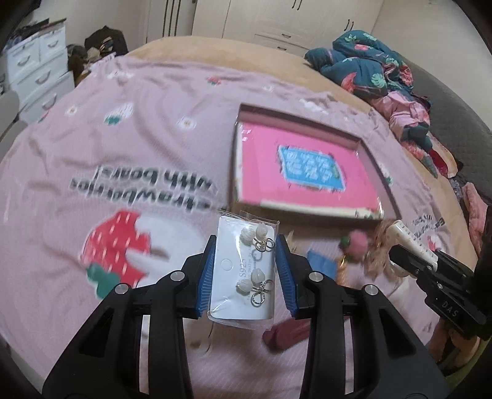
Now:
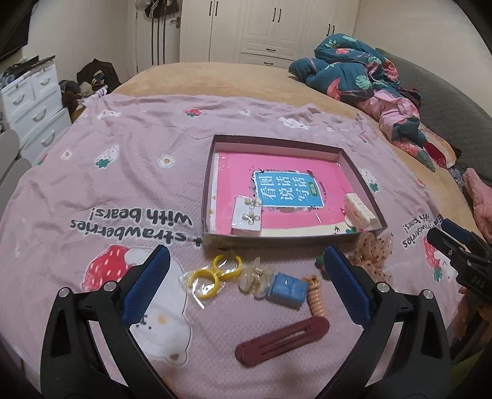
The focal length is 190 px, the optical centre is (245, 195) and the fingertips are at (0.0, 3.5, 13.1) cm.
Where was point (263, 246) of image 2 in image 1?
[291, 220]
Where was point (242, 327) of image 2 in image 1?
[274, 305]
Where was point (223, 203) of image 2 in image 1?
[250, 172]
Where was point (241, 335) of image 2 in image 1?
[272, 315]
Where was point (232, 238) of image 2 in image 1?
[261, 209]
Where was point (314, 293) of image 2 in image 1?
[341, 274]
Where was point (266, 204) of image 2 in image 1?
[292, 179]
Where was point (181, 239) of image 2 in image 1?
[205, 206]
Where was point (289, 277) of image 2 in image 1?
[320, 256]
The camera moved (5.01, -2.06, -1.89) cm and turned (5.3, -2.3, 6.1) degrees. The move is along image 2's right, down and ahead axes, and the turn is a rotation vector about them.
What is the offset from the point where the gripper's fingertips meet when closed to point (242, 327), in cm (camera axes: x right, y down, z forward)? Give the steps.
Match in image 1: (274, 305)
Lens distortion: too large to triangulate
Depth by eye ≈ 17.6 cm
Right of the camera ≈ -0.4 cm
Down from the camera ≈ 14.8 cm
From the fingertips = (right, down, depth) − fingertips = (-0.4, 14.8, 17.6) − (0.0, 3.5, 13.1) = (-0.4, 11.3, 4.5) cm
Is that point where the fingertips would close? no
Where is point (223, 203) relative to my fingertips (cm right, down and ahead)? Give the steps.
Match in image 1: (250, 172)
Lens distortion: small
Without the rotation = (250, 172) rotated by (-5.3, 2.3, -6.1) degrees = (256, 189)
Shift in x = 256 − 223 = 33 px
Pixels from centre = 256 − 245 = 11 px
Depth = (focal length × move right − pixels from centre × move ahead) ÷ shift = (190 × 5.01 − 11 × (-1.89)) ÷ 33 = (951.9 − (-20.79)) ÷ 33 = 972.69 ÷ 33 = 29.5 cm
Right of the camera ≈ -3.5 cm
Down from the camera ≈ 1.1 cm
From the fingertips = (right, down, depth) − fingertips = (-3.5, 1.1, 29.5) − (0.0, 3.5, 13.1) = (-3.5, -2.4, 16.4) cm
Is that point where the fingertips would close? no
